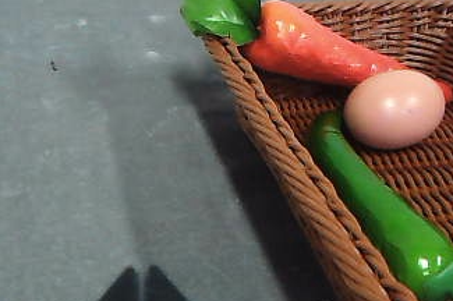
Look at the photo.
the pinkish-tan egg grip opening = 5 centimeters
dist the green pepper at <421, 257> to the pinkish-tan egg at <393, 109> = 11 centimeters
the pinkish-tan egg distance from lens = 35 centimeters
